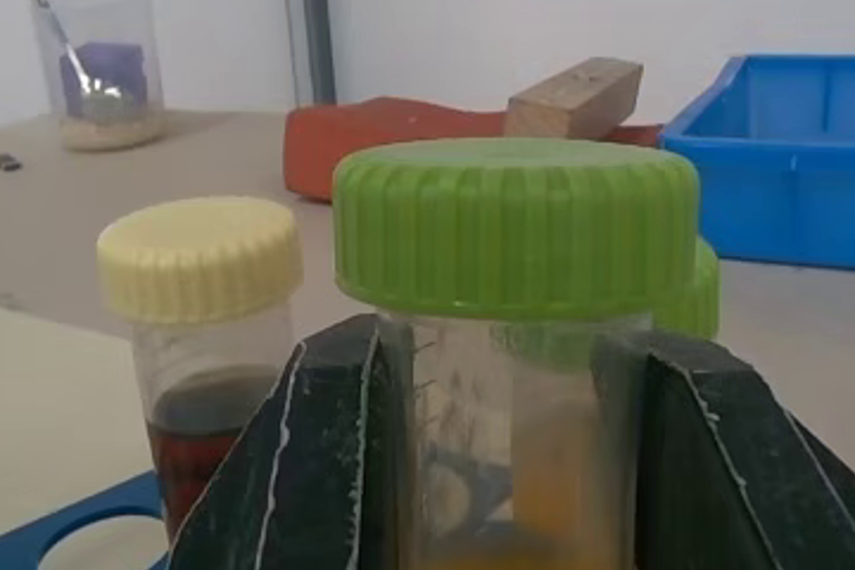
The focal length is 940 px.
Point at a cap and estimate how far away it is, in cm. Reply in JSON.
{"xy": [186, 260], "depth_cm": 14.7}
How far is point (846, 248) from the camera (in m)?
0.406
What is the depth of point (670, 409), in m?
0.080
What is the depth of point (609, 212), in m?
0.074
